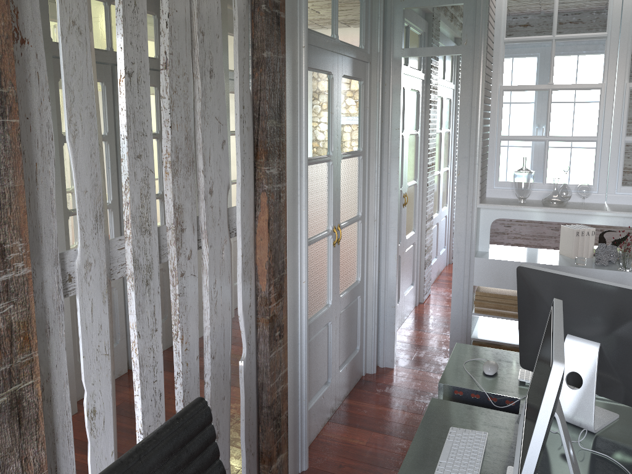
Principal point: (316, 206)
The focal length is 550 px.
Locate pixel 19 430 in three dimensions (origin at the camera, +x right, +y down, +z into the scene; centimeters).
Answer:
(-66, 50, 122)

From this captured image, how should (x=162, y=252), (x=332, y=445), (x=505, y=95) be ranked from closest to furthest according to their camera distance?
(x=162, y=252)
(x=332, y=445)
(x=505, y=95)

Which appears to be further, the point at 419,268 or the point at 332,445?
the point at 419,268

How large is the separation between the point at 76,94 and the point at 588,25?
3.18m

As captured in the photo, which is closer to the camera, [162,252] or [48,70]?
[162,252]

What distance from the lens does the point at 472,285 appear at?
355cm

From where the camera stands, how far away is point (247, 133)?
214cm

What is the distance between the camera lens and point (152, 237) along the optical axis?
1.66 meters

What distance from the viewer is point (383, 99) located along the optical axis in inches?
142

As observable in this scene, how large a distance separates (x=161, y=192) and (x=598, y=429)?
314 centimetres

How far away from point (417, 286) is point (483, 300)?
5.28 ft

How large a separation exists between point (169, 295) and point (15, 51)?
3.16 m

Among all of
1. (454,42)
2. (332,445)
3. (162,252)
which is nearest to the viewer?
(162,252)

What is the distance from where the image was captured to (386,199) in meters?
3.68

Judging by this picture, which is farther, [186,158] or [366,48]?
[366,48]

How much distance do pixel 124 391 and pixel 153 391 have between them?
2040 mm

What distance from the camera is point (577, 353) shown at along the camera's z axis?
1.81m

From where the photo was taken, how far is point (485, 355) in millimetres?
2334

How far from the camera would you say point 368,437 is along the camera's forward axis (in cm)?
301

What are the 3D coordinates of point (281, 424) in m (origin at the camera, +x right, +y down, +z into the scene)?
(-0.16, 0.99, 2.48)

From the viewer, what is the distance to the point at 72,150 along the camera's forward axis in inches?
53.7

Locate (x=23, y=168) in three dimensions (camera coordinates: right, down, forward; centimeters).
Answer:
(-66, -9, 124)

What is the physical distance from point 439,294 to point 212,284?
3937 mm
